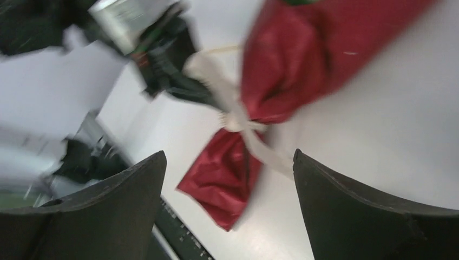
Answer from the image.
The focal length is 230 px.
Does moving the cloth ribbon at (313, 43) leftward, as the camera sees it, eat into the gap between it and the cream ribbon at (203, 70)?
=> Yes
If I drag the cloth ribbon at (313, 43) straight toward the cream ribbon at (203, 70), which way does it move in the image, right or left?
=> Left
